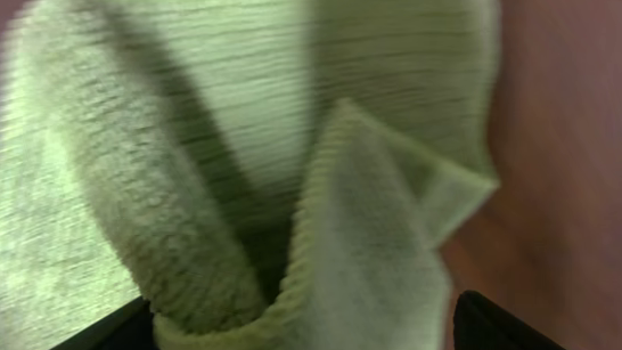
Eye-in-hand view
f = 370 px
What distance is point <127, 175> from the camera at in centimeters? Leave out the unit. 9.7
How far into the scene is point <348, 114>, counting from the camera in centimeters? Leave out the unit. 13.7
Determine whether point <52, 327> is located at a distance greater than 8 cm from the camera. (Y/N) Y
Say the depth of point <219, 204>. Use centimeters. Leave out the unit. 12.4
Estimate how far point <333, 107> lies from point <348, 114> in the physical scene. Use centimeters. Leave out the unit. 0.6
